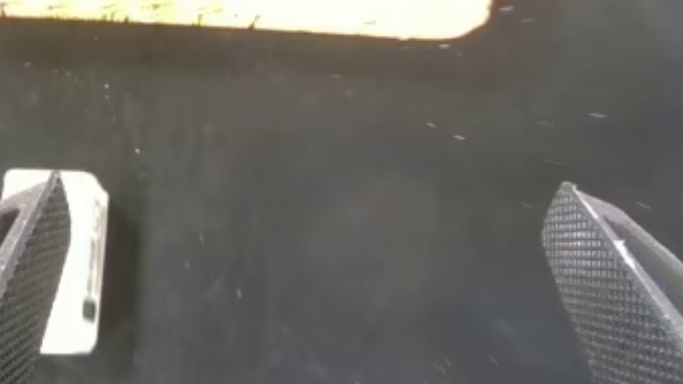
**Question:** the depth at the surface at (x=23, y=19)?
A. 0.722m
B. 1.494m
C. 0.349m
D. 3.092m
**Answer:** C

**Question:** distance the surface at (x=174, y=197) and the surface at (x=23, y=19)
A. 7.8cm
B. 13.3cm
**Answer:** B

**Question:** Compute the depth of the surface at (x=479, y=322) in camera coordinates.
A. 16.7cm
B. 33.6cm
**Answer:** B

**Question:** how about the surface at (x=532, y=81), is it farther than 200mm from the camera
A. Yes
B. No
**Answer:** A

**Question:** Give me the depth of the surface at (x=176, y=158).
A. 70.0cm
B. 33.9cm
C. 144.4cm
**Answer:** B

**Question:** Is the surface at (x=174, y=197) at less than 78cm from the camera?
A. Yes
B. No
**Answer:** A

